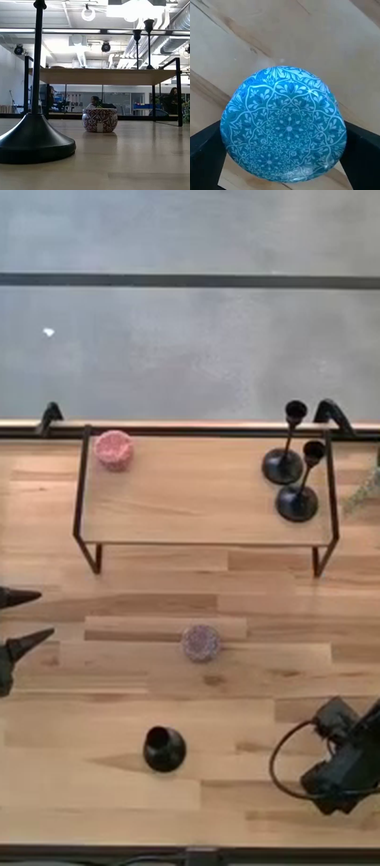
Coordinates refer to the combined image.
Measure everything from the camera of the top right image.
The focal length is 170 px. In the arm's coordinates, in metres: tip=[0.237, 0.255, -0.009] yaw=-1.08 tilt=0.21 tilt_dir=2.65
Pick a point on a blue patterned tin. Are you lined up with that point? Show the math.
Blue patterned tin: at (283, 124)
Where the gripper would land: (282, 123)
Error right in the picture ≈ 0.001 m
Error up in the picture ≈ 0.020 m
Picture right, in the arm's axes = (cos(yaw), sin(yaw)) = (cos(-1.08), sin(-1.08)) = (0.471, -0.882)
Picture up, in the arm's axes = (-sin(yaw), cos(yaw)) = (0.882, 0.471)
Move = error right × picture right + error up × picture up = 0.001 × (0.471, -0.882) + 0.020 × (0.882, 0.471) = (0.018, 0.009) m
Goal = tip + move = (0.237, 0.255) + (0.018, 0.009) = (0.255, 0.264) m
Length of the move = √(0.018² + 0.009²) = 0.02012 m
Lined up (within 0.02 m)? 0.02012 ≥ 0.02, so no
